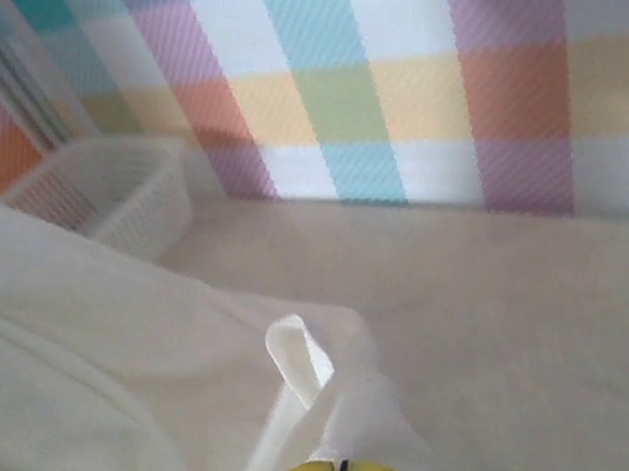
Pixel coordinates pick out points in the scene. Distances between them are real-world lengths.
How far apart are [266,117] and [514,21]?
0.944 ft

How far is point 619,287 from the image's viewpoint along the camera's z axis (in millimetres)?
454

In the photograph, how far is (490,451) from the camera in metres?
0.388

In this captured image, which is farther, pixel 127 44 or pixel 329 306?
pixel 127 44

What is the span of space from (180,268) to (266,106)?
0.215 m

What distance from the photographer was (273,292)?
1.963 feet

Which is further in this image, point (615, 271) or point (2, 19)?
point (2, 19)

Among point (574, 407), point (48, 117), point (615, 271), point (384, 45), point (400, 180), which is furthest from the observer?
point (48, 117)

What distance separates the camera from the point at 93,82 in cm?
74.3

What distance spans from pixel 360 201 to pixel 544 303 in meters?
0.260

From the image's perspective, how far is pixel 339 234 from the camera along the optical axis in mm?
633

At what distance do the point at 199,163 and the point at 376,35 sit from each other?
12.79 inches

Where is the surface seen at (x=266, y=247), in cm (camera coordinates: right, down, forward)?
(-5.5, 1.5, 66.1)

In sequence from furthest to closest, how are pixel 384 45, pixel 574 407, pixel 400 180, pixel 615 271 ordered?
pixel 400 180 → pixel 384 45 → pixel 615 271 → pixel 574 407

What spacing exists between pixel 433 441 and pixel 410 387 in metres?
0.053

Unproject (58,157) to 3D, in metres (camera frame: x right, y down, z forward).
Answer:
(-0.355, -0.107, 0.813)

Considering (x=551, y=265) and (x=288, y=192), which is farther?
(x=288, y=192)

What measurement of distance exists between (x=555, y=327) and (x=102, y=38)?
579mm

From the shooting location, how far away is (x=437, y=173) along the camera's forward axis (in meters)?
0.591

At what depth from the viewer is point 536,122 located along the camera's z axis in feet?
1.652

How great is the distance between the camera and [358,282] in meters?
0.565

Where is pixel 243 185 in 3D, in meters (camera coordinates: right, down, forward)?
(-0.091, -0.063, 0.748)

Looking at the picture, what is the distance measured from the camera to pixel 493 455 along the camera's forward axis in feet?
1.264
